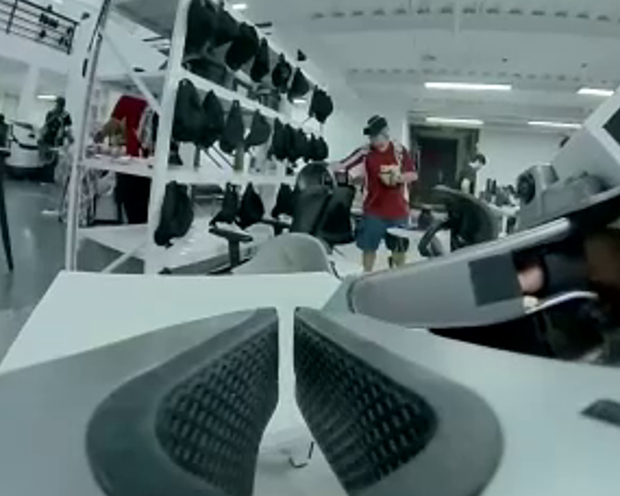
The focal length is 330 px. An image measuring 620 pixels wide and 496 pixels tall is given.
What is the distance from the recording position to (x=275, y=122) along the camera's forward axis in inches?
75.82

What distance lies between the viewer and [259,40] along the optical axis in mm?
1521

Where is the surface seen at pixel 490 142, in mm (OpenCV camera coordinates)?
(2740, -1433, 4465)

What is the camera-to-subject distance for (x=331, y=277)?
3.706 ft

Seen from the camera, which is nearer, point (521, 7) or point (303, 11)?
point (521, 7)

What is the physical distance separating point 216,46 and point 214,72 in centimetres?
32.8

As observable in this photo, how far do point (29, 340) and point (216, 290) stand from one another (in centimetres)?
47.3

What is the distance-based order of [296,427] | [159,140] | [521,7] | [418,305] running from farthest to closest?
[521,7] > [159,140] > [296,427] > [418,305]

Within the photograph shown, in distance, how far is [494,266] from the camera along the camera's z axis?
0.139 meters

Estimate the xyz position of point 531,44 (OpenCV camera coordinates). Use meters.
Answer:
(2.722, -2.191, 3.007)

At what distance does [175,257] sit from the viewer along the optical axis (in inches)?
55.14

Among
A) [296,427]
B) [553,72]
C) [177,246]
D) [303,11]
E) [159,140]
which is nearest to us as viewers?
[296,427]

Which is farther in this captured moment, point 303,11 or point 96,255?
point 303,11

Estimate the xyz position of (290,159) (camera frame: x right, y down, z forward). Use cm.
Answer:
(-13.3, -60.8, 224.0)

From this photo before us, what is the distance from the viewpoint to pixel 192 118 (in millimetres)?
1170

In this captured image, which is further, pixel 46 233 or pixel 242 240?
pixel 46 233

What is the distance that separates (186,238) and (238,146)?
561 millimetres

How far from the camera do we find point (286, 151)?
2110mm

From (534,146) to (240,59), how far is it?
4.702 meters

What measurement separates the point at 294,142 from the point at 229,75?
69.6 centimetres

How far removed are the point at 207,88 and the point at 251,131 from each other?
41.6cm

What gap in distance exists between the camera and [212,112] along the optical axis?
1287 millimetres

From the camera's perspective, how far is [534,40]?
2896mm
